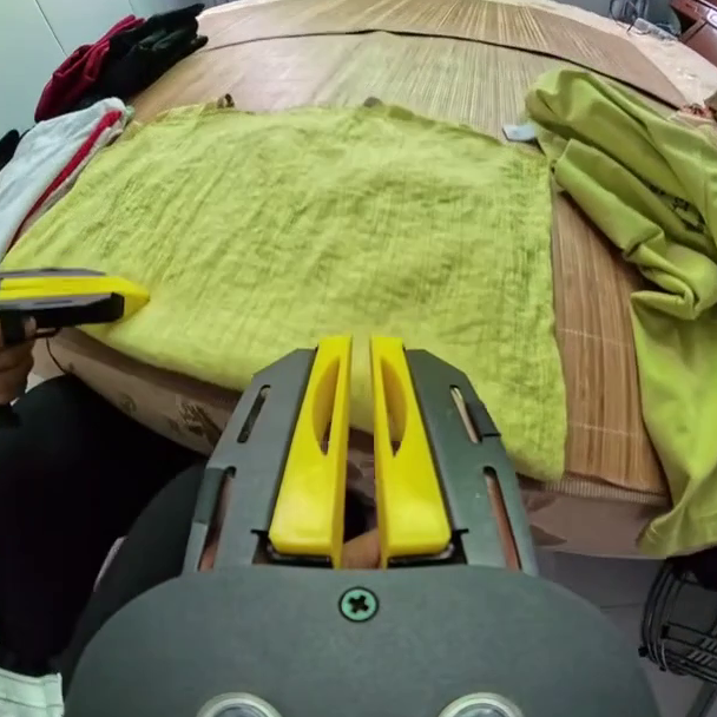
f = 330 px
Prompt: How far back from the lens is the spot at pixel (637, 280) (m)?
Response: ~0.301 m

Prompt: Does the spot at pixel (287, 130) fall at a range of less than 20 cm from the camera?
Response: No

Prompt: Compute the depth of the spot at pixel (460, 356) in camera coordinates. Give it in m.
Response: ~0.275 m

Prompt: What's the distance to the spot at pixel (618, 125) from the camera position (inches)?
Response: ~11.4 in

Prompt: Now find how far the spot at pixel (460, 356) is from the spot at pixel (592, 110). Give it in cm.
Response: ~41.9 cm

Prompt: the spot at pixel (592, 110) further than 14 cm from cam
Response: Yes

